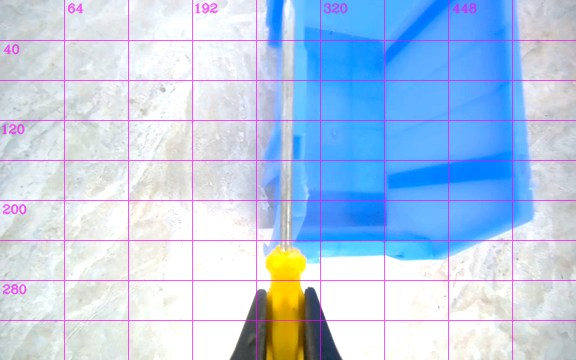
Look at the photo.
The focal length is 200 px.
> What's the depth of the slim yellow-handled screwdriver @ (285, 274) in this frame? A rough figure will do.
Approx. 0.08m
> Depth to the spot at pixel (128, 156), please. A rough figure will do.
Approx. 0.19m
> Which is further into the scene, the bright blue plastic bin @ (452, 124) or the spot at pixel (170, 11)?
The spot at pixel (170, 11)
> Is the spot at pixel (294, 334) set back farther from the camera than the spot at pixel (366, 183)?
No
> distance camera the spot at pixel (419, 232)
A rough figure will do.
Approx. 0.18m
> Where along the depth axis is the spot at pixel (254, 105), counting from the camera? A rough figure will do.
Approx. 0.21m
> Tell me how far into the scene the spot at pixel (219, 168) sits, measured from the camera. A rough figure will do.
Approx. 0.20m
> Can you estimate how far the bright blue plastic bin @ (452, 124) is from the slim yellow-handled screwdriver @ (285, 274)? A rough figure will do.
Approx. 0.17m
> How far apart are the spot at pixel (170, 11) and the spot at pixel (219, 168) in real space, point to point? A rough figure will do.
Approx. 0.16m
